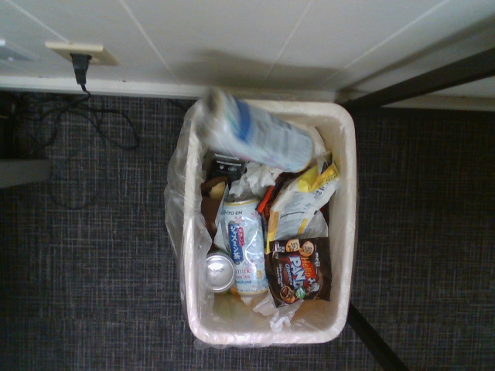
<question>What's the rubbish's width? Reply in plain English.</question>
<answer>9.3 centimetres</answer>
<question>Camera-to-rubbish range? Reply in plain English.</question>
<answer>Approximately 67.2 centimetres.</answer>
